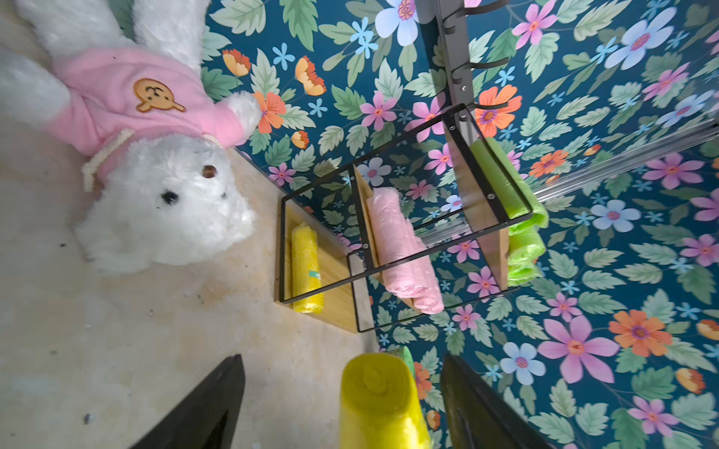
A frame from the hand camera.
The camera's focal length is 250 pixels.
Input: gap between jaw tips and the white plush bunny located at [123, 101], in centimeters?
Output: Around 27.9 cm
Input: What's the spacing between the jaw tips and the yellow roll located at [305, 264], in centimeters?
Output: Around 35.0 cm
